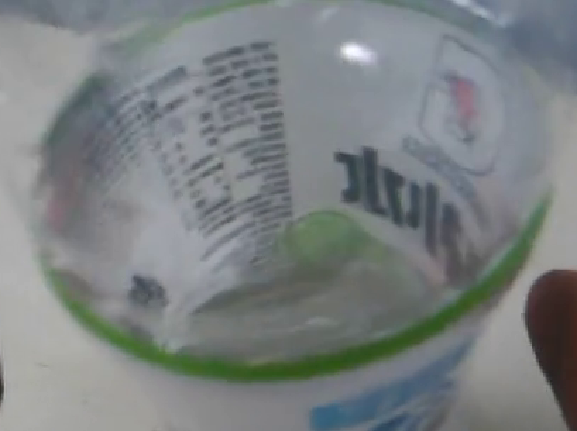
**How far is the spot at pixel (x=14, y=24) from me, looking through this camera?**
Roughly 349 millimeters

**How far is the spot at pixel (x=531, y=192) from me, looking through this camera?**
Roughly 238 millimeters

**How far is the spot at pixel (x=560, y=183) from me, looking through this camera?**
Roughly 246 millimeters

**How far is the spot at pixel (x=566, y=324) from me, looking through this camera?**
Roughly 99 millimeters

